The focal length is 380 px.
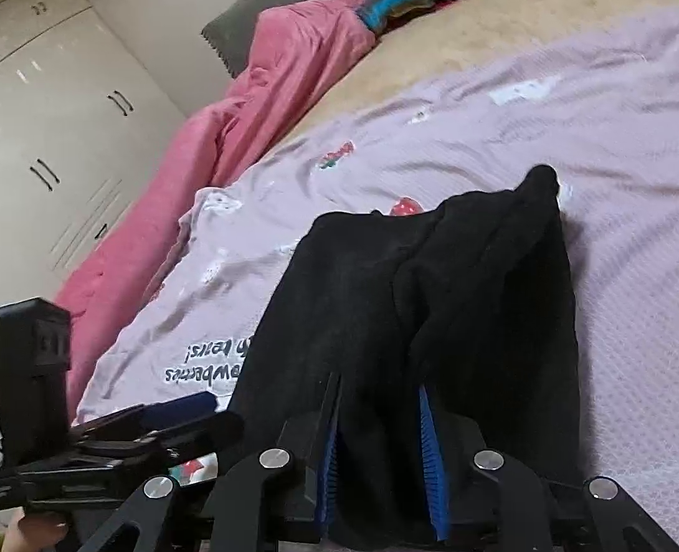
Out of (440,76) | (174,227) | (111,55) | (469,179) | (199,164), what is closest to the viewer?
(469,179)

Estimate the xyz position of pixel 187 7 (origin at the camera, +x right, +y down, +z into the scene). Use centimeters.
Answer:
(-107.2, -178.8, 194.6)

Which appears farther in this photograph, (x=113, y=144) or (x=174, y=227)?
(x=113, y=144)

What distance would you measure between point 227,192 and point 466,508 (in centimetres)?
80.2

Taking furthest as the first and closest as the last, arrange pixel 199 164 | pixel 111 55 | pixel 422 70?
pixel 111 55 > pixel 199 164 > pixel 422 70

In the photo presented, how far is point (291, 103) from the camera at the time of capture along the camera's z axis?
3.270ft

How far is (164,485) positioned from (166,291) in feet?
2.22

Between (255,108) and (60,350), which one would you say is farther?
(255,108)

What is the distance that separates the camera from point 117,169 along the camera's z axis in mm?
2215

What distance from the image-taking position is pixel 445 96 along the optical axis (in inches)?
18.59

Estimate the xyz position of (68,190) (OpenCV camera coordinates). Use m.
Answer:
(-1.713, -0.540, 1.907)

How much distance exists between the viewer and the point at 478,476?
6.9cm

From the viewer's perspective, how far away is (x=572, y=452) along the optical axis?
0.12 m

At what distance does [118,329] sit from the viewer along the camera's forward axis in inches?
26.11

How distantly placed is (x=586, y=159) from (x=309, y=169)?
0.42 meters

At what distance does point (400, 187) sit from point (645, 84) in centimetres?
29.1

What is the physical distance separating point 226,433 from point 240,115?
3.544ft

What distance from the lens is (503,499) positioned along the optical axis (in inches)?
2.36

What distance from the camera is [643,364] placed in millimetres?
140

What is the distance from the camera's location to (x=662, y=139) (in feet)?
0.68

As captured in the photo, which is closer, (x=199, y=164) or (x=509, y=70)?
(x=509, y=70)

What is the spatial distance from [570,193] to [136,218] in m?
0.87

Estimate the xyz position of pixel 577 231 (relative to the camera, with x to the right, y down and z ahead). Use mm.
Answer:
(156, -31, 215)
